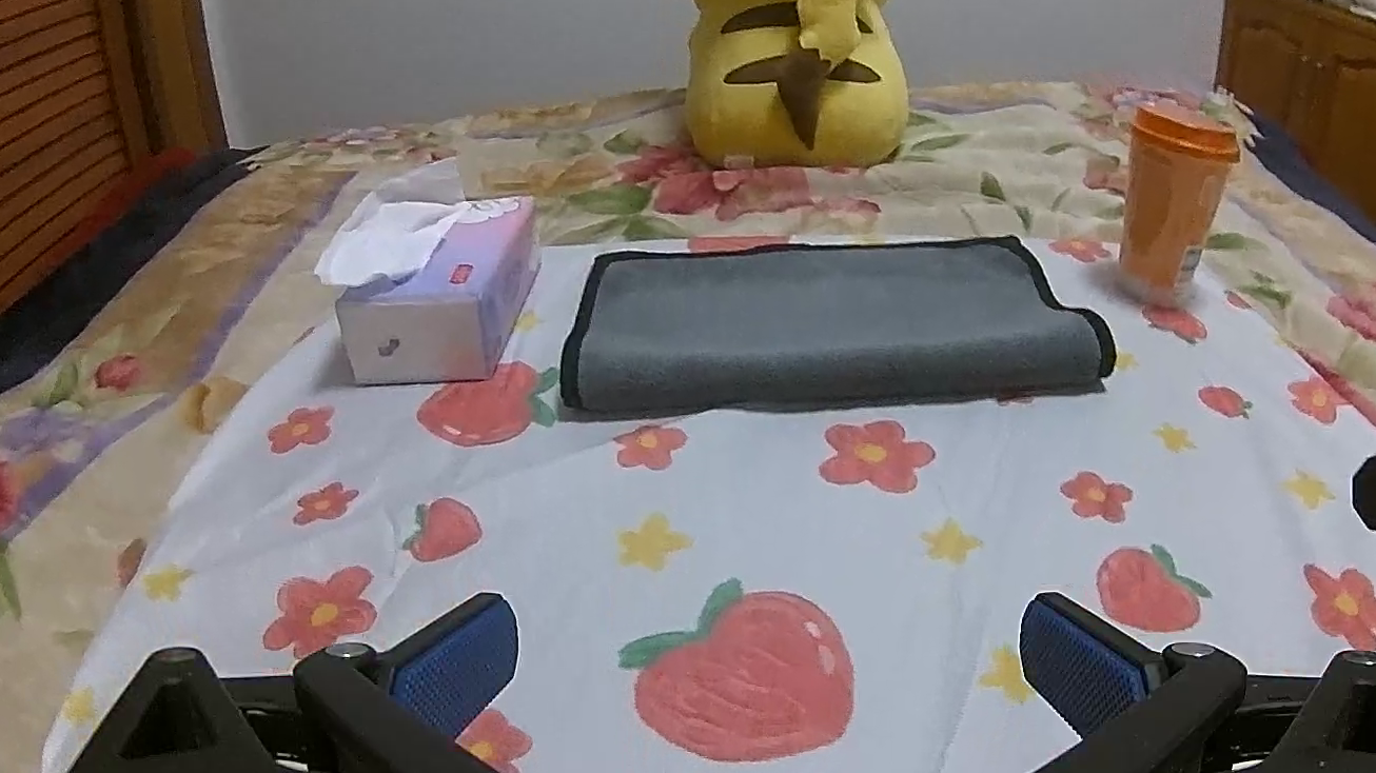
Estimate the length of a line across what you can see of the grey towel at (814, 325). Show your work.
Real span ≈ 29.7 cm
Opposite edges: (567, 337), (1093, 312)
Span in the image = √((1093 - 567)² + (337 - 312)²) = 527 px
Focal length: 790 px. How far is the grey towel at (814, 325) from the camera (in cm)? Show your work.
Distance = focal length × real span / span in the image = 790 × 29.7 / 527 = 44.5 cm
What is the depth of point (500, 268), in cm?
43.2
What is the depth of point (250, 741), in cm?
6.6
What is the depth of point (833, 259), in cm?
53.2
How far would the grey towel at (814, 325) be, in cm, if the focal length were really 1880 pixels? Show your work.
Distance = focal length × real span / span in the image = 1880 × 29.7 / 527 = 106.0 cm
